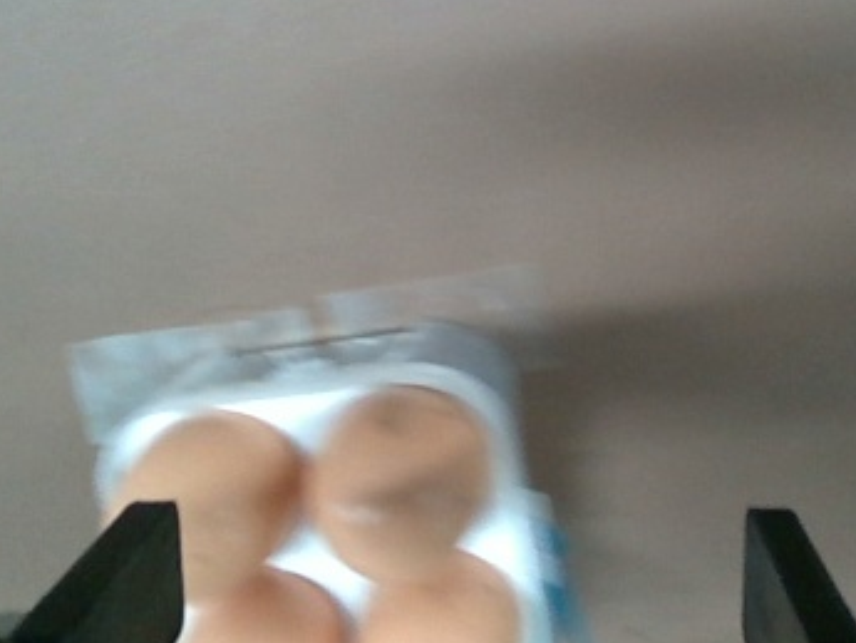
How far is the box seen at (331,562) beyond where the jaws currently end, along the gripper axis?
Approx. 6.3 centimetres

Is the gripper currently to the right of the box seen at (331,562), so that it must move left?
Yep

